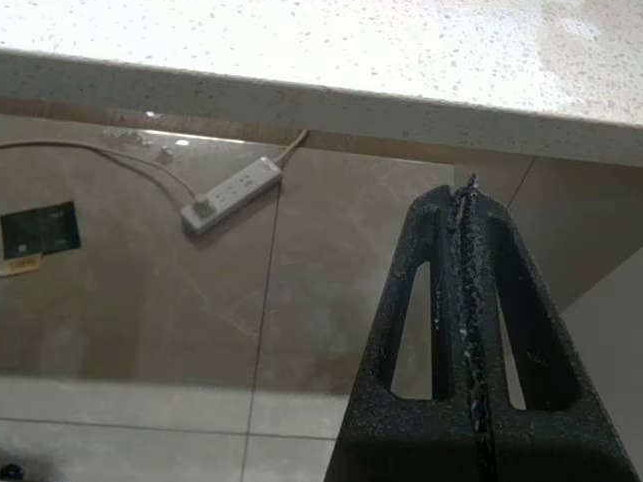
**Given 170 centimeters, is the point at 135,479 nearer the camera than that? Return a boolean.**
True

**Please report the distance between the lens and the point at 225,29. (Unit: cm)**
37

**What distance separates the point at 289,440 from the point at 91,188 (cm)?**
63

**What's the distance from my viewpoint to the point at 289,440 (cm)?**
108

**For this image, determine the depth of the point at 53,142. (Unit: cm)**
136

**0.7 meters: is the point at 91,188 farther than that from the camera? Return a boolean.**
True

